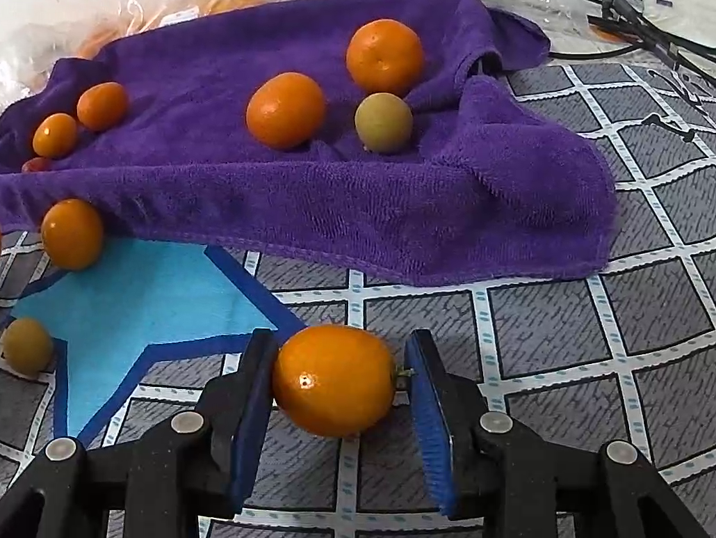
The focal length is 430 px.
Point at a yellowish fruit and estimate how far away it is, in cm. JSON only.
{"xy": [385, 121], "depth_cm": 18.2}
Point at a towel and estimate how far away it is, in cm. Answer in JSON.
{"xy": [493, 190], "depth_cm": 12.9}
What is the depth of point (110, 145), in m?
0.258
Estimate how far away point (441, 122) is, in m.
0.193
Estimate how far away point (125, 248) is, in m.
0.191
